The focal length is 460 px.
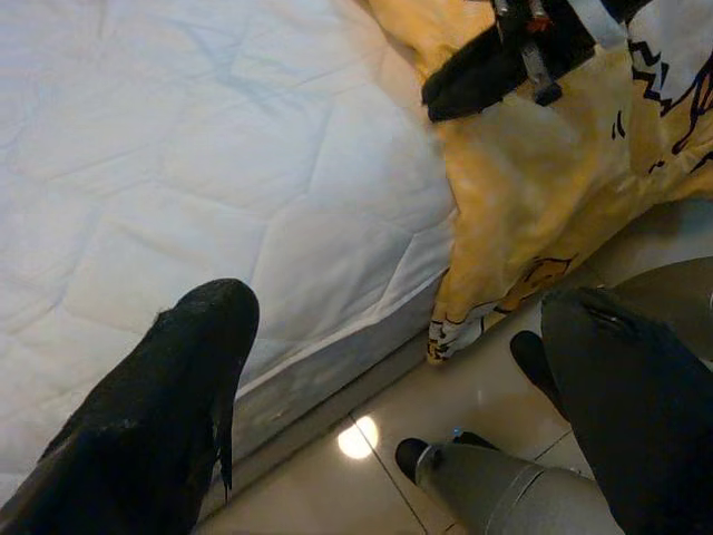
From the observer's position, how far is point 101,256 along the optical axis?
0.324 m

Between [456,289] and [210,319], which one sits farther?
[456,289]

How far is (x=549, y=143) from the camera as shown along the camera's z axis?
344mm

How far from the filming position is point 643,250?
88.5 cm

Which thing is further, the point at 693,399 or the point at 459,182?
the point at 459,182

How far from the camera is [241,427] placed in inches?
16.92

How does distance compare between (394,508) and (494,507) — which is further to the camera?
(394,508)

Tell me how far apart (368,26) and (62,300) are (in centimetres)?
31.3

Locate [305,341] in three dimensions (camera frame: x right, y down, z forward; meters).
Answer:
(-0.042, 0.058, 0.358)

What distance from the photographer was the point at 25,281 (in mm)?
321

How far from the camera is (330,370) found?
0.453 metres

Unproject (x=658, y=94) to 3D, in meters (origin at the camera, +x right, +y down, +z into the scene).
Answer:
(0.250, -0.145, 0.372)

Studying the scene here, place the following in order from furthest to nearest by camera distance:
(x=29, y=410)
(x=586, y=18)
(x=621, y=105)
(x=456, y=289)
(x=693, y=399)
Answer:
(x=456, y=289) → (x=621, y=105) → (x=29, y=410) → (x=586, y=18) → (x=693, y=399)

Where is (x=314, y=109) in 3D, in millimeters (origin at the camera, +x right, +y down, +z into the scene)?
(-34, -123, 350)

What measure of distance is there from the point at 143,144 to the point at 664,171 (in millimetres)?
496

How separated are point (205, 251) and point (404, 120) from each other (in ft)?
0.586

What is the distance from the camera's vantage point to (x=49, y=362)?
12.13 inches

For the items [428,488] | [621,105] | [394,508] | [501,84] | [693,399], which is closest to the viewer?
[693,399]

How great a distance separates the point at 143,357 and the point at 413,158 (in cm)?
30.2

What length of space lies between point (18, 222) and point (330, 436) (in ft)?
2.060

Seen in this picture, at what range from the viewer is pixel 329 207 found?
337 mm

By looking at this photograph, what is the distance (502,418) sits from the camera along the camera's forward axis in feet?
2.672

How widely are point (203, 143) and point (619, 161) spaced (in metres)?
0.352
